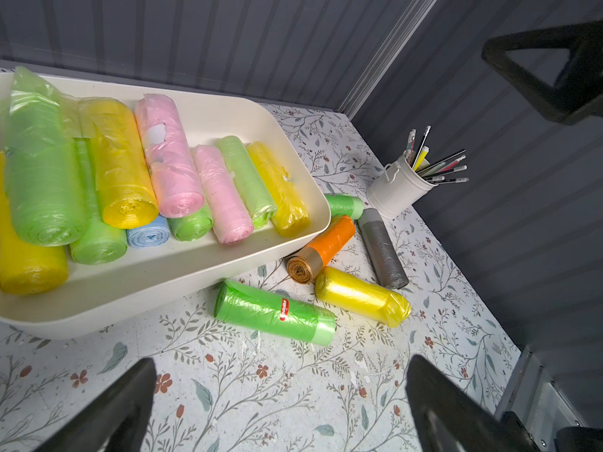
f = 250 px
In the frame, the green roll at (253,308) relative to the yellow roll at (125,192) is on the right.
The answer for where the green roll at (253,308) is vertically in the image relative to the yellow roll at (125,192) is down.
